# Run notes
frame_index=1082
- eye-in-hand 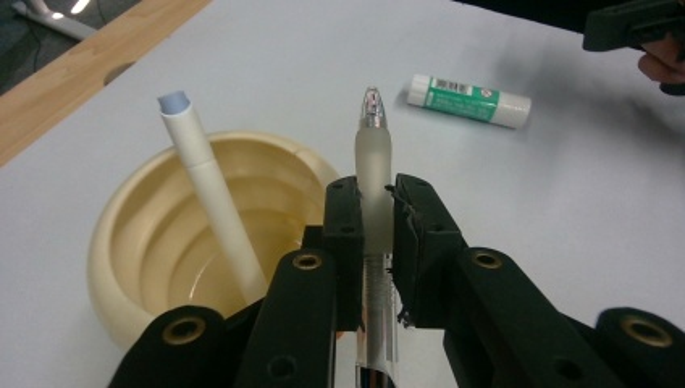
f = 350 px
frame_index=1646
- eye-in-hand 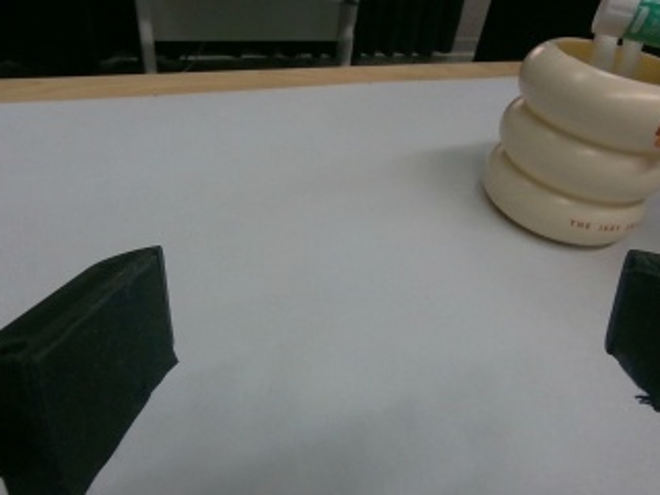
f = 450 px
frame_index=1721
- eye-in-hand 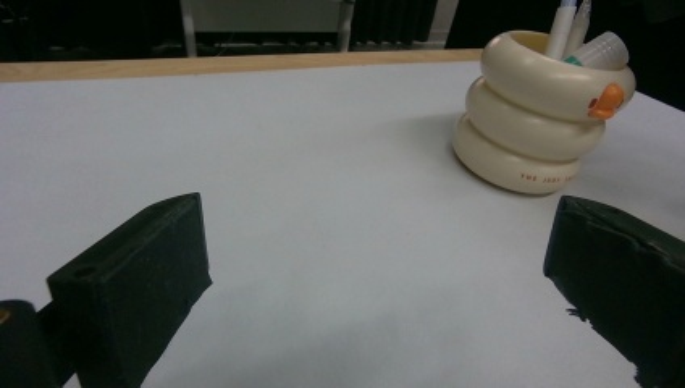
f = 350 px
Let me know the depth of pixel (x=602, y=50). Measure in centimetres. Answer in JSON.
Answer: {"result_cm": 24.2}
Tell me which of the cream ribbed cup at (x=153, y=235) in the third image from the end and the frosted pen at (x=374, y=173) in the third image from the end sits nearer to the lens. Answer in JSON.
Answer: {"result": "frosted pen"}
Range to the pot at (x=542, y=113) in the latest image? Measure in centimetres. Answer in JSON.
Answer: {"result_cm": 23.3}
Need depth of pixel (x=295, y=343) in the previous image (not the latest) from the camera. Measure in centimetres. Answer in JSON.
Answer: {"result_cm": 19.4}
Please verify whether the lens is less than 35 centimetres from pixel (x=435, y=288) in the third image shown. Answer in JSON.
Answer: {"result": true}
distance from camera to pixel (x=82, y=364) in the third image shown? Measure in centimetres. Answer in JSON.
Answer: {"result_cm": 5.8}
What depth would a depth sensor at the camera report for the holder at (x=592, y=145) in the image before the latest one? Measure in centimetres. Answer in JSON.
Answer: {"result_cm": 23.1}
